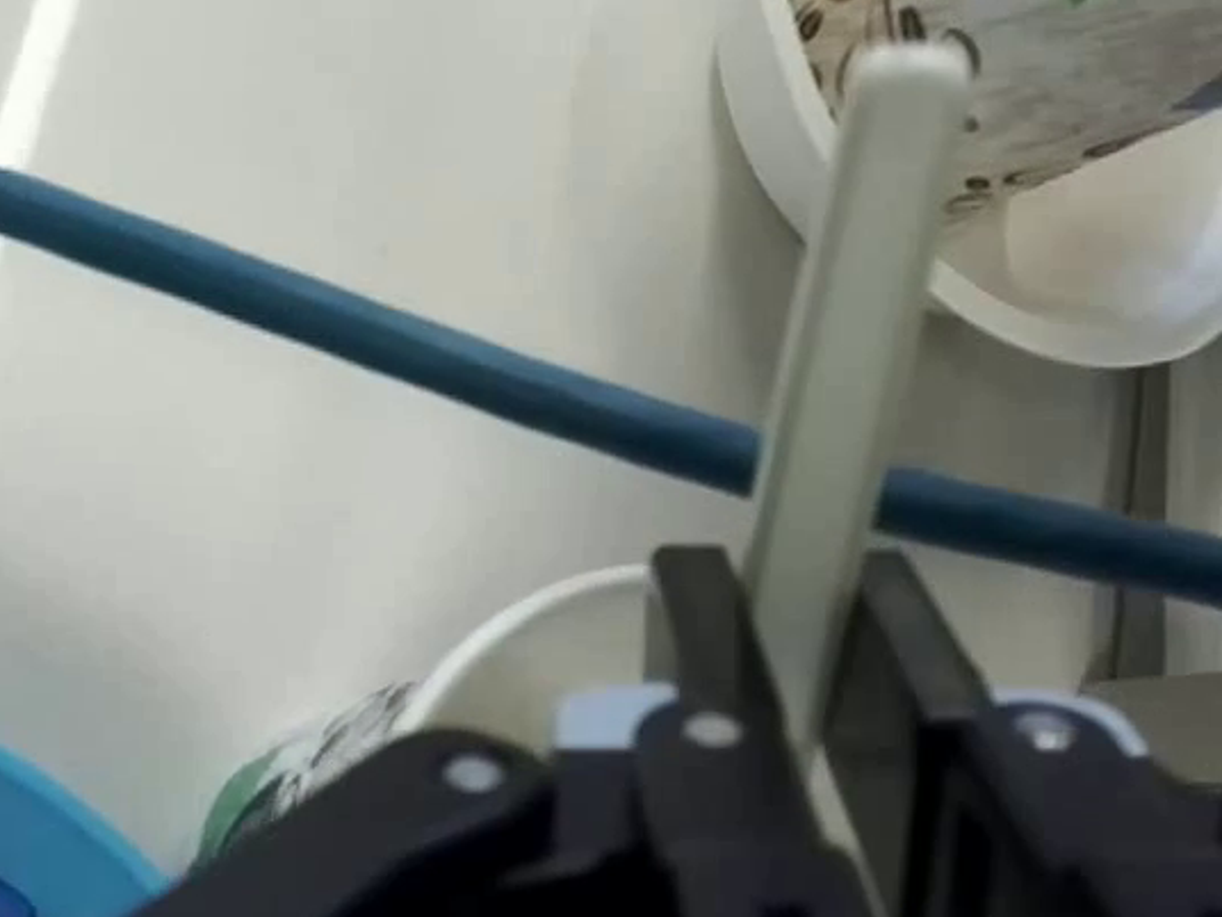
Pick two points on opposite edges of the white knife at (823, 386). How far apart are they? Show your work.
Real span ≈ 1.1 cm
Opposite edges: (777, 376), (897, 403)
Span in the image = sqrt((897 - 777)^2 + (403 - 376)^2) = 123 px
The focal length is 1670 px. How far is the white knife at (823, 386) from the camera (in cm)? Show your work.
Depth = focal length * real span / span in the image = 1670 * 1.1 / 123 = 14.9 cm
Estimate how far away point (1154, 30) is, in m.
0.302
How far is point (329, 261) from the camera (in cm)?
31.9
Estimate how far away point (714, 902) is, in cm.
10.1
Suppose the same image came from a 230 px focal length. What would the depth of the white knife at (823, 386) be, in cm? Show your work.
Depth = focal length * real span / span in the image = 230 * 1.1 / 123 = 2.1 cm
